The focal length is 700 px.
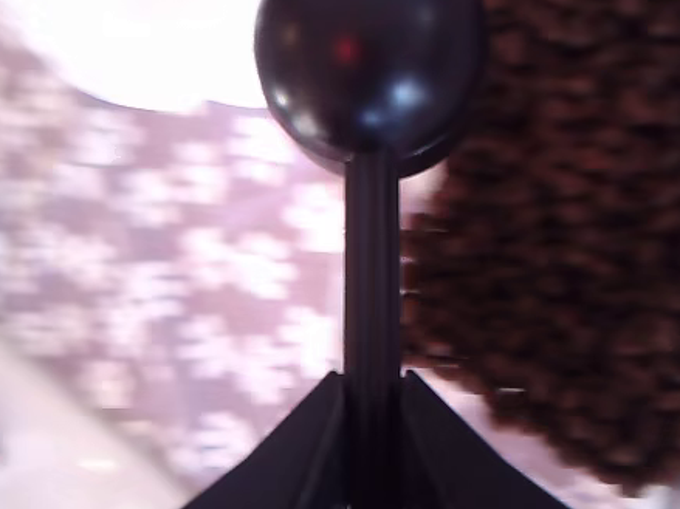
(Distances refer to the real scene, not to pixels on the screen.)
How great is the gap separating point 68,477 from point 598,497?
359mm

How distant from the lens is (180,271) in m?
0.38

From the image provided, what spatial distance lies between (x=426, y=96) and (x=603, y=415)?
117 mm

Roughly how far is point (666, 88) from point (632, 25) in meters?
0.02

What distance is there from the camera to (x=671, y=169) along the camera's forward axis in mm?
183

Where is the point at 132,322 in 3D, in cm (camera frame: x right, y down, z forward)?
(-12.1, 4.0, 41.3)

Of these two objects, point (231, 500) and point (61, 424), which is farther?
point (61, 424)

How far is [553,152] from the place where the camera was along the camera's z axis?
7.83 inches

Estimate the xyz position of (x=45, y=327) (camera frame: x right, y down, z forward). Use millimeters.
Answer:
(-196, 48, 475)

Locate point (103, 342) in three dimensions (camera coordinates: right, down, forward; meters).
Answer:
(-0.145, 0.054, 0.435)

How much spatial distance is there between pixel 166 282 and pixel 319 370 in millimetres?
113

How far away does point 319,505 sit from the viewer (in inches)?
3.91

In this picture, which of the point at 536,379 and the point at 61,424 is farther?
the point at 61,424

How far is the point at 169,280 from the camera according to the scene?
0.39 meters

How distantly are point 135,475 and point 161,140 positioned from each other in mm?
204

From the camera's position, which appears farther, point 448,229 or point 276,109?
point 448,229

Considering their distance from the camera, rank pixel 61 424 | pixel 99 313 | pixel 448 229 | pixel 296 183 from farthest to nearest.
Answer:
pixel 61 424 > pixel 99 313 > pixel 296 183 > pixel 448 229

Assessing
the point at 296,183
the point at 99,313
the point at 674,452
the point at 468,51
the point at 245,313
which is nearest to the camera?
the point at 468,51

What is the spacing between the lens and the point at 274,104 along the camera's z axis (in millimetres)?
134

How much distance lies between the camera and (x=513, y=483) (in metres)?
0.09

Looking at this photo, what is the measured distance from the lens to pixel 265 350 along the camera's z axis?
347mm

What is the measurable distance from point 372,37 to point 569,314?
0.12 m

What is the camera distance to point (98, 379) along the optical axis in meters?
0.45
